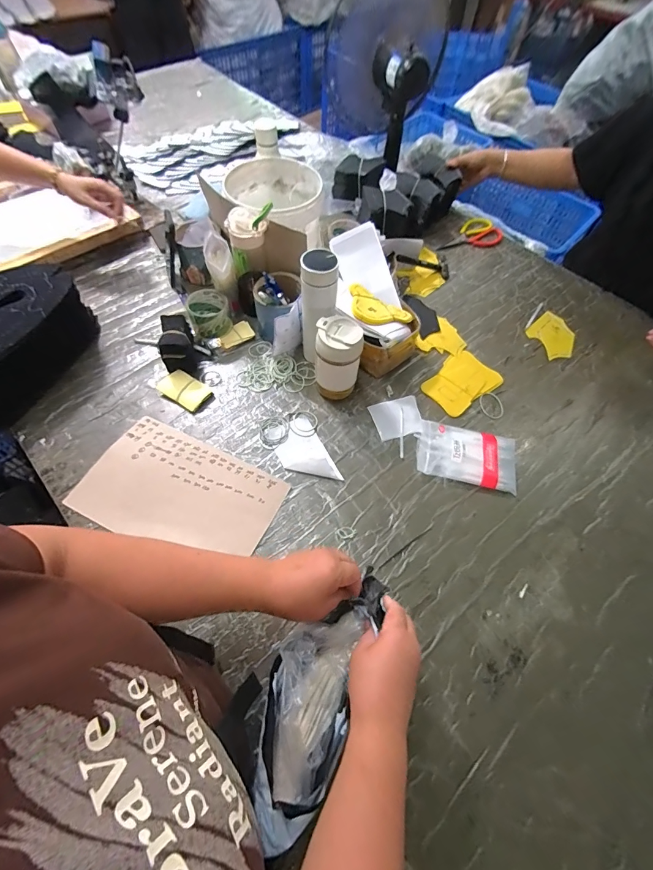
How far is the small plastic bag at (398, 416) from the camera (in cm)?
73.4
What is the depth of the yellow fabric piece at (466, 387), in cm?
77.9
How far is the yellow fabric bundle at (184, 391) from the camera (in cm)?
73.7
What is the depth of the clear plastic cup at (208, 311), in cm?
79.6
